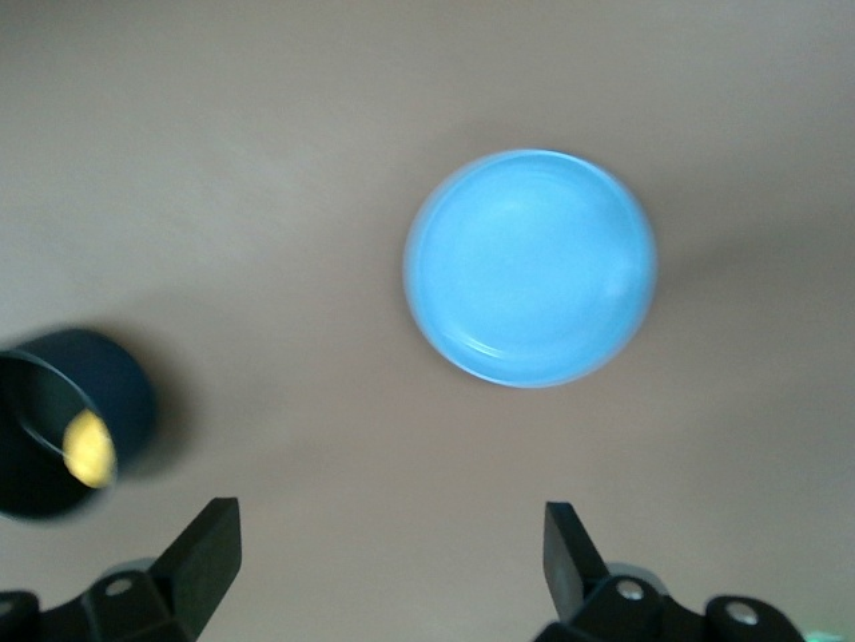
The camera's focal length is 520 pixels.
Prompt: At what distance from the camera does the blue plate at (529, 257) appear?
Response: about 17.4 in

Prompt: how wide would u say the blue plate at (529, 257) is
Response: about 8.2 in

